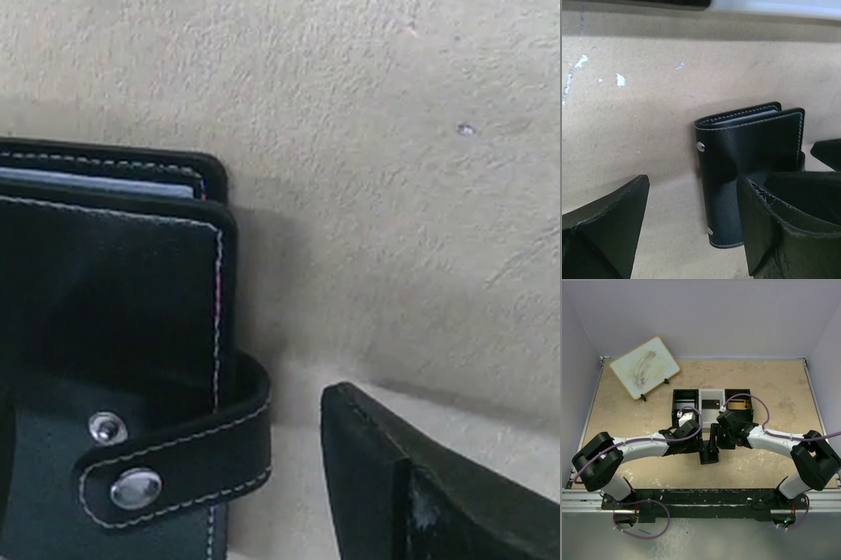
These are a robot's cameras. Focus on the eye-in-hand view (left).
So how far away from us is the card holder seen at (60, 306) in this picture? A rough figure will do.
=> 15 cm
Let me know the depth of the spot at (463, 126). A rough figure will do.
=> 14 cm
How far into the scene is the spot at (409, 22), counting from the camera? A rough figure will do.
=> 13 cm
